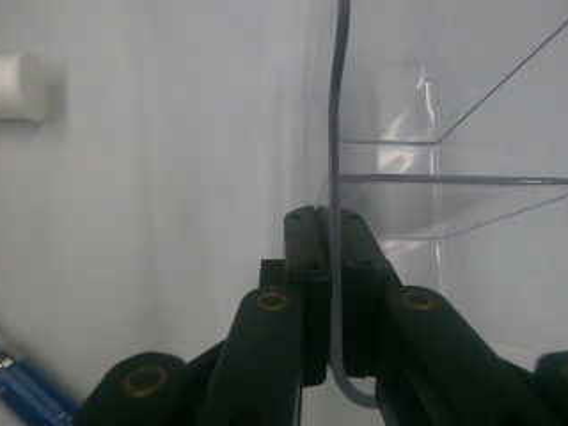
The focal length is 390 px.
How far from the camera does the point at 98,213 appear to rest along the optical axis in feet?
0.522

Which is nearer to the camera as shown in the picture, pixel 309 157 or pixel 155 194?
pixel 155 194

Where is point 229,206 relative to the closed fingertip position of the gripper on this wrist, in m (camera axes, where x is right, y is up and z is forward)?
(-0.031, 0.011, 0.060)

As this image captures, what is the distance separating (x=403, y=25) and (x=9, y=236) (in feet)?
0.722

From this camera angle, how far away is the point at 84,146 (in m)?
0.164

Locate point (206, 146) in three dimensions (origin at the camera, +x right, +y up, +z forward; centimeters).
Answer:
(-3.5, 3.0, 17.6)

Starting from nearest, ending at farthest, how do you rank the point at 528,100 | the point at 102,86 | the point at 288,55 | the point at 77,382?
the point at 77,382 < the point at 102,86 < the point at 288,55 < the point at 528,100

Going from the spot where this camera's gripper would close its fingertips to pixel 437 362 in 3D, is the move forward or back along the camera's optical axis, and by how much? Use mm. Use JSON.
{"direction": "back", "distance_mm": 56}

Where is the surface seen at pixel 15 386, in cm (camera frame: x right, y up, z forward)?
(-9.3, -6.0, 13.1)

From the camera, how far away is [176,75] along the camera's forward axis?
180 mm

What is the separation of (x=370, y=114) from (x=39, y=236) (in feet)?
0.524

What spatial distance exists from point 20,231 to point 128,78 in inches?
3.16

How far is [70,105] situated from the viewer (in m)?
0.166

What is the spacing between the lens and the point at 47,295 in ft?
0.486

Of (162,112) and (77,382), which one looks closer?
(77,382)

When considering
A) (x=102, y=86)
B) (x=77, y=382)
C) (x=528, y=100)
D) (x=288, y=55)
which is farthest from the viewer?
(x=528, y=100)

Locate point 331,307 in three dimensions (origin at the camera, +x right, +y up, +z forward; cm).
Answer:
(0.9, -1.9, 7.6)

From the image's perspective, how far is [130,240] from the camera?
160 mm

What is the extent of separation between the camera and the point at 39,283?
0.149 m

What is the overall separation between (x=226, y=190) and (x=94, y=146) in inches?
2.34

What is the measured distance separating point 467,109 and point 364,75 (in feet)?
0.198

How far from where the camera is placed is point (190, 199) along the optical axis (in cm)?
16.9

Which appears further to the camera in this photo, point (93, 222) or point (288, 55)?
point (288, 55)

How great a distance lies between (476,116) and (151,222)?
0.177m

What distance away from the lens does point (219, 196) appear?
0.173m

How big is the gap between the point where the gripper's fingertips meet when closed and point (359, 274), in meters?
0.039

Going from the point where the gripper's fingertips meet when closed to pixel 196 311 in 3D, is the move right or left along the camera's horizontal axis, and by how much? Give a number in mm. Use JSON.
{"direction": "left", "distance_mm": 44}
